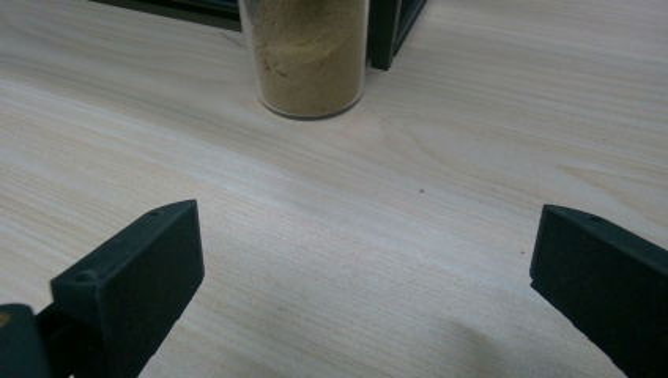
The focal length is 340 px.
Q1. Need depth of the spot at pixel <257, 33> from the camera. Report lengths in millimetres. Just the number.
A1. 161

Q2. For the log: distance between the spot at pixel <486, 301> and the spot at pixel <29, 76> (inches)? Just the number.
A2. 11.0

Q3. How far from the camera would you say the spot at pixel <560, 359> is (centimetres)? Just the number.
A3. 11.0

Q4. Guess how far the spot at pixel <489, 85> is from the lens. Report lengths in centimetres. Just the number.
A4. 20.6

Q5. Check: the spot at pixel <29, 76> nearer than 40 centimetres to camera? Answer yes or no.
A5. Yes.

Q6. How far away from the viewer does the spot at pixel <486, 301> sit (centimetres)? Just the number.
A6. 12.3

